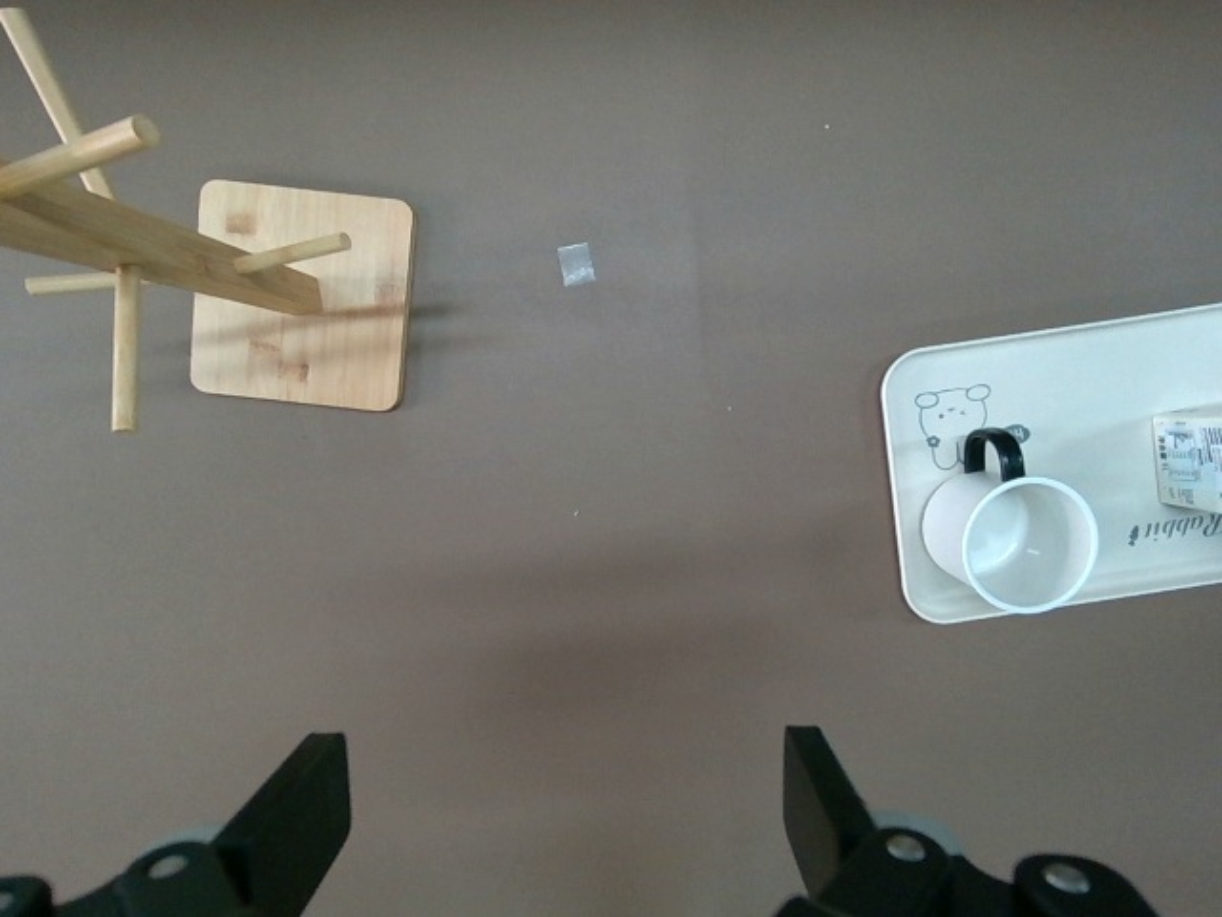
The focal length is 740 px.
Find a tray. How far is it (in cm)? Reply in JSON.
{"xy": [919, 499], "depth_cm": 57.9}
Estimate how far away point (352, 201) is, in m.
0.552
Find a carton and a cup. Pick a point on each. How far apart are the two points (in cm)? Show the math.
Carton: at (1186, 459), depth ~ 54.6 cm
Cup: at (1007, 543), depth ~ 58.3 cm
Gap in the image plane ~ 13.3 cm
Depth gap = 58.3 - 54.6 = 3.7 cm
Straight-line distance = sqrt(gap in the image plane**2 + depth gap**2) = sqrt(13.3**2 + 3.7**2) = 13.8 cm
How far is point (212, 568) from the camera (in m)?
0.584
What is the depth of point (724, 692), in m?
0.595
